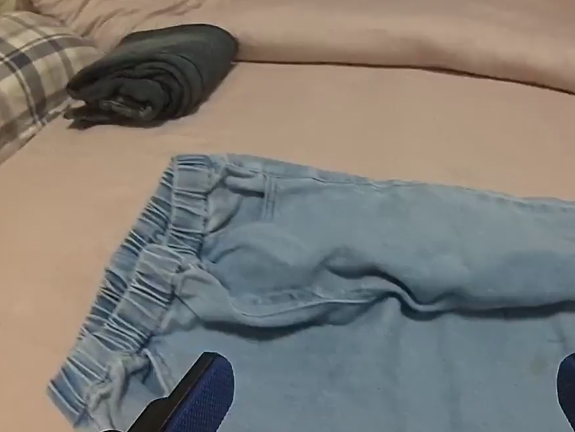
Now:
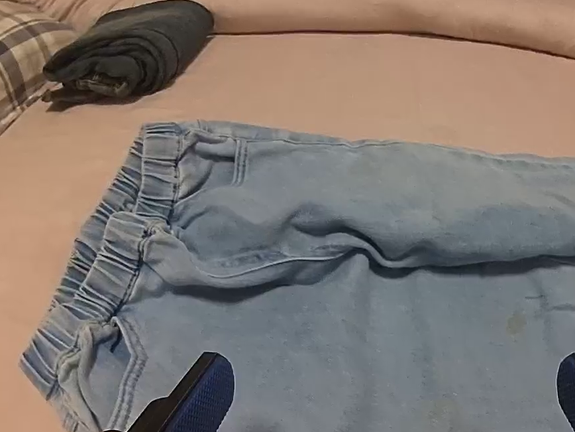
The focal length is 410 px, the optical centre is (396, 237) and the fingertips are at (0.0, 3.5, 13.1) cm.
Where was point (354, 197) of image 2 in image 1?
[386, 241]
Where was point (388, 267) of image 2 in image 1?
[419, 310]
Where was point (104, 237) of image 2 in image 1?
[137, 269]
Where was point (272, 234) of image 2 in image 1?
[306, 275]
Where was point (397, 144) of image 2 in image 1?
[422, 186]
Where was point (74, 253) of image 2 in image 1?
[104, 282]
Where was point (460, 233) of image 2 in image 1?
[488, 280]
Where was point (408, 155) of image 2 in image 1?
[434, 197]
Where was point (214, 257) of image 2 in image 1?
[245, 293]
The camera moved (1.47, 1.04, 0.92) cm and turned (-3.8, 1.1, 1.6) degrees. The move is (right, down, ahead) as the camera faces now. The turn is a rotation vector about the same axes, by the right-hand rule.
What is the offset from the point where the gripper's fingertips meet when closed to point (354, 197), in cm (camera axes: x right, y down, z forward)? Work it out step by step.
Match in image 1: (386, 241)
Lens distortion: small
Corrected for the turn = (386, 241) rotated by (3.8, -1.1, -1.6) degrees = (378, 214)
Shift in x = 378 - 354 = 24 px
Pixels from centre = 378 - 396 = -18 px
Depth = (focal length * move right - pixels from centre * move ahead) / shift = (410 * 1.47 - (-18) * 0.92) / 24 = (602.7 - (-16.56)) / 24 = 619.26 / 24 = 25.8 cm
Right of the camera = (x - centre x) * depth / focal length = (354 - 396) * 25.8 / 410 = -2.6 cm
Down from the camera = (y - centre y) * depth / focal length = (197 - 237) * 25.8 / 410 = -2.5 cm
From the fingertips = (right, down, depth) - fingertips = (-2.6, -2.5, 25.8) - (0.0, 3.5, 13.1) = (-2.6, -6.0, 12.7) cm
If I closed now, would that point be between the fingertips? no
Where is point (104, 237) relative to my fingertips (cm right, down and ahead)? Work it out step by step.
Match in image 1: (137, 269)
Lens distortion: too large to triangulate
Estimated depth: about 20.5 cm
Right of the camera: about -17.9 cm
Down from the camera: about 0.0 cm
From the fingertips = (right, down, depth) - fingertips = (-17.9, 0.0, 20.5) - (0.0, 3.5, 13.1) = (-17.9, -3.5, 7.4) cm
If I closed now, would that point be between the fingertips? no
